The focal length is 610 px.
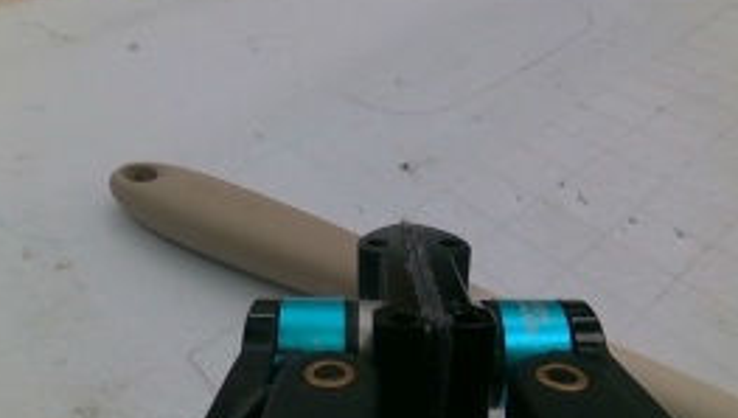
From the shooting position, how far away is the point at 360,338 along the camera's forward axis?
8.0 centimetres

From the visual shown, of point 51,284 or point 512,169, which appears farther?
point 512,169

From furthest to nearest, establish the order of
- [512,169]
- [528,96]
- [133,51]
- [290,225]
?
[133,51], [528,96], [512,169], [290,225]

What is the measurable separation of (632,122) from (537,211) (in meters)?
0.071

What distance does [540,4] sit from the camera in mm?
322

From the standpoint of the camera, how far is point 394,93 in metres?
0.253

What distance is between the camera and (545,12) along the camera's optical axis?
31.4 centimetres

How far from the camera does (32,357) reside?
0.153 metres

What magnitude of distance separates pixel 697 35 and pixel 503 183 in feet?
0.515

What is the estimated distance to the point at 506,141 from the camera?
0.746 ft

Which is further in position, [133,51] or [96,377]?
[133,51]

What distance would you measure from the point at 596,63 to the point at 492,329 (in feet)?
0.748

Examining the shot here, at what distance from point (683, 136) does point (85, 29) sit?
272 millimetres

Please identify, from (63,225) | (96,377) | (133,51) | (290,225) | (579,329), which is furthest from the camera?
(133,51)

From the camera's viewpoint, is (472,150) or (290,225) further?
(472,150)

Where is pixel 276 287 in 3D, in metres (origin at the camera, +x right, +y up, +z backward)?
(-0.027, -0.023, -0.173)

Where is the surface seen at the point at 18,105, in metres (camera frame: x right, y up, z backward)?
(-0.144, 0.043, -0.248)

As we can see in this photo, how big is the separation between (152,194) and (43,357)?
0.055 m

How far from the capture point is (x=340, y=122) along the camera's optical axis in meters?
0.237

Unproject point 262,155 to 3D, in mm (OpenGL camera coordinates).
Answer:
(-39, 19, -221)

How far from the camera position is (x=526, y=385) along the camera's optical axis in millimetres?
69

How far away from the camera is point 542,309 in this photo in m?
0.085

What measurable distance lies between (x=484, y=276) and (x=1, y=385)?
13.1 cm
